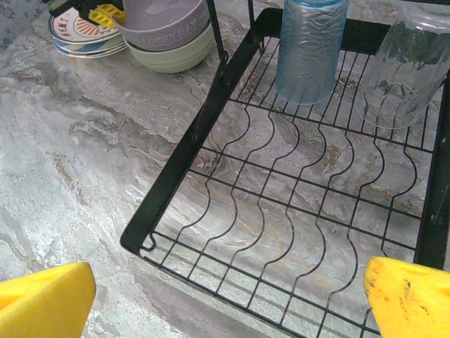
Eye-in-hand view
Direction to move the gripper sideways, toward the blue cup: right.
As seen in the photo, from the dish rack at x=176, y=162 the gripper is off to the right.
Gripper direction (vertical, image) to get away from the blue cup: down.
